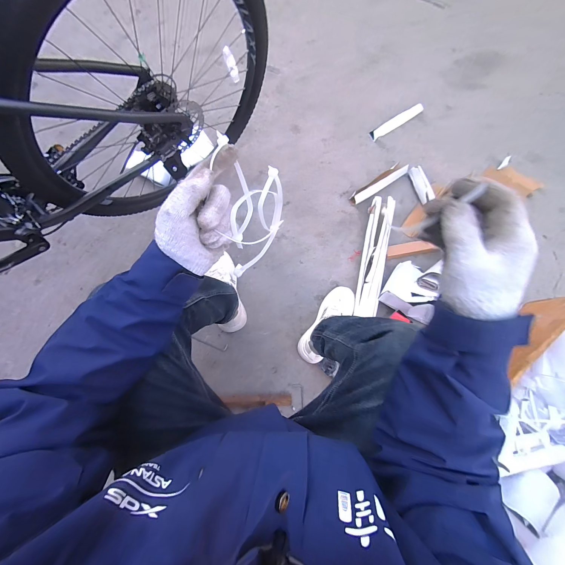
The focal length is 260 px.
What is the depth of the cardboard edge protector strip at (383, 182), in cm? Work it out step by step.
Edges: (352, 202), (408, 165)
Physical size ~ 26.3 cm
Apparent size = sqrt((408 - 352)**2 + (202 - 165)**2) = 67 px
Depth = focal length * physical size / apparent size = 260 * 26.3 / 67 = 102.1 cm
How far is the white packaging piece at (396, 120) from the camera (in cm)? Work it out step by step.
Edges: (370, 137), (423, 106)
Physical size ~ 25.3 cm
Apparent size = sqrt((423 - 370)**2 + (137 - 106)**2) = 61 px
Depth = focal length * physical size / apparent size = 260 * 25.3 / 61 = 107.8 cm
